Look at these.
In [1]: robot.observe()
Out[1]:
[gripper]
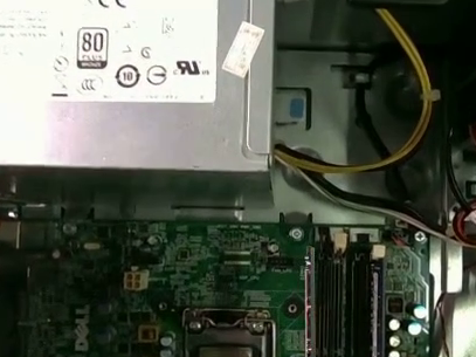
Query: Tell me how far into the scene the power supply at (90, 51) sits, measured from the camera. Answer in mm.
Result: ~140 millimetres
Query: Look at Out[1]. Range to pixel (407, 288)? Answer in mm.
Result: ~257 millimetres
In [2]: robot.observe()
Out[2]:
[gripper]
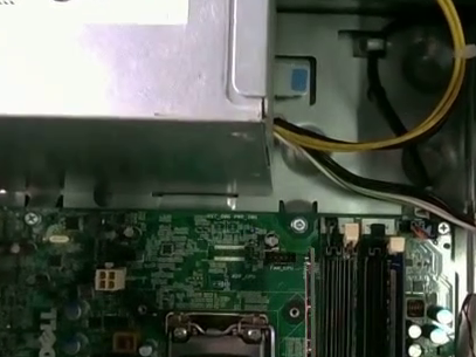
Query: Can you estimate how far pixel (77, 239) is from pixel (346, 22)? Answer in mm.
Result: ~180 millimetres
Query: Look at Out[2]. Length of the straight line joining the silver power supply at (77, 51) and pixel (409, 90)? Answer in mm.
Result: ~193 millimetres
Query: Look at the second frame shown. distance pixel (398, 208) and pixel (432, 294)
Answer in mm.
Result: ~46 millimetres
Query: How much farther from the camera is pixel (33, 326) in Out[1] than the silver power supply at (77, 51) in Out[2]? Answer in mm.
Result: 176 millimetres
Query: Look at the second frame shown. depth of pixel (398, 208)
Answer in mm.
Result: ~230 millimetres
